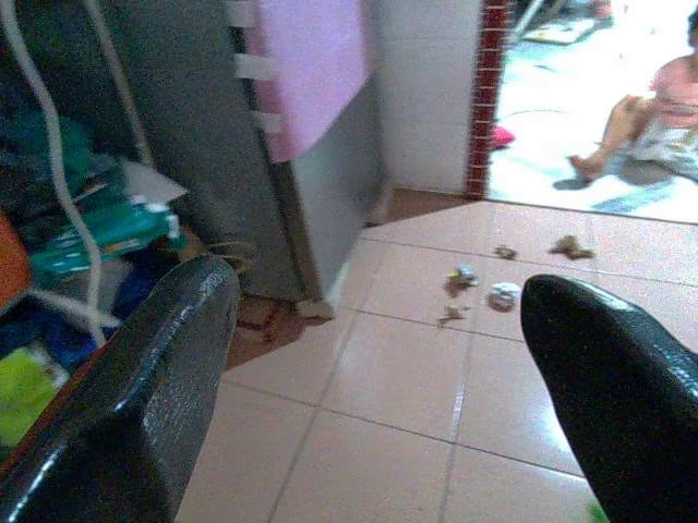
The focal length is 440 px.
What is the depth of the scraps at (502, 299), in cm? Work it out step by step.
True span ≈ 7.4 cm
Edges: (499, 311), (508, 283)
Span in pixels = sqrt((508 - 499)^2 + (311 - 283)^2) = 29 px
Distance = focal length * true span / span in pixels = 440 * 7.4 / 29 = 112.3 cm
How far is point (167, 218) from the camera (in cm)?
70.1
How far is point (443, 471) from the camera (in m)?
0.815
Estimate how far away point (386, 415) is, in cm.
89.6
